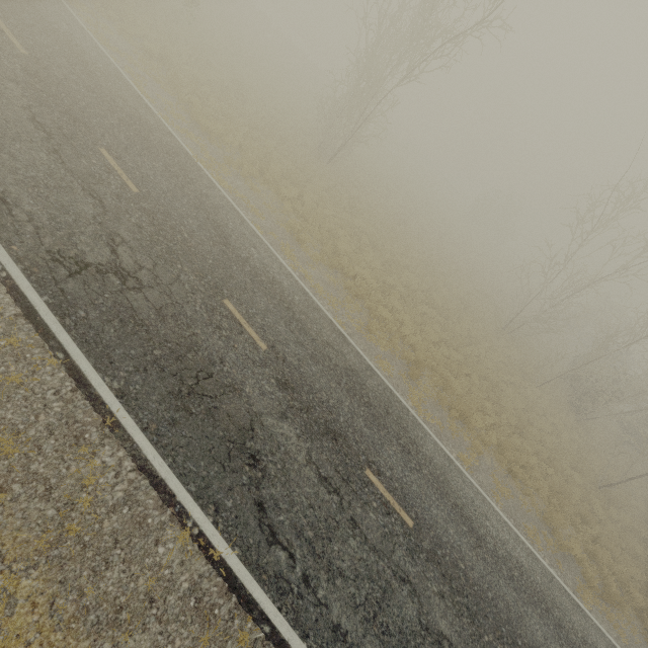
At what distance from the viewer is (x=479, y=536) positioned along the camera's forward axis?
31.2ft

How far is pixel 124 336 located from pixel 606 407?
28642 millimetres

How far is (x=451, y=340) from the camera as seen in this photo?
56.4 feet

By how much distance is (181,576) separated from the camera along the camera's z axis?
5.15 m

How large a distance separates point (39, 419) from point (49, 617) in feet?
8.80

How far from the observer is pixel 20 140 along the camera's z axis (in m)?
7.92

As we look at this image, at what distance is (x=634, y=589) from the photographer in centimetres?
1262

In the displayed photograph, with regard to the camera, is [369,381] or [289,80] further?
[289,80]

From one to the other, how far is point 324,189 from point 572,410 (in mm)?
23291

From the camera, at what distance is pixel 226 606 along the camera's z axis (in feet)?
17.2

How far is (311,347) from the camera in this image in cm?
989

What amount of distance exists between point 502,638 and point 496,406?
10551 millimetres

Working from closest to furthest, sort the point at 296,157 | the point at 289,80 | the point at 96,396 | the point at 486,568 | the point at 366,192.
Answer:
1. the point at 96,396
2. the point at 486,568
3. the point at 296,157
4. the point at 366,192
5. the point at 289,80

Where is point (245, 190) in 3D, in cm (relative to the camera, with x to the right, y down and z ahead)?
(-332, -563, 1370)

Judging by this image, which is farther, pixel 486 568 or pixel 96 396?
pixel 486 568

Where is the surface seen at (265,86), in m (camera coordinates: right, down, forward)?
(-4.33, -17.68, 24.12)

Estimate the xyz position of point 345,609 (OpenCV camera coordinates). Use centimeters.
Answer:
(41, 540, 614)

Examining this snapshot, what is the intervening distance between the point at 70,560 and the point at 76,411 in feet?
7.20

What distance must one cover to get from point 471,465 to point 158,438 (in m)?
10.6

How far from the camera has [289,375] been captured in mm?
8648

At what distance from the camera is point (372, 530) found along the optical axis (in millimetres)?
7418

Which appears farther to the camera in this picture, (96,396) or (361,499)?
(361,499)

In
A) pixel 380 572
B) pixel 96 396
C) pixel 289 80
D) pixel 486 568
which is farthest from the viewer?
pixel 289 80
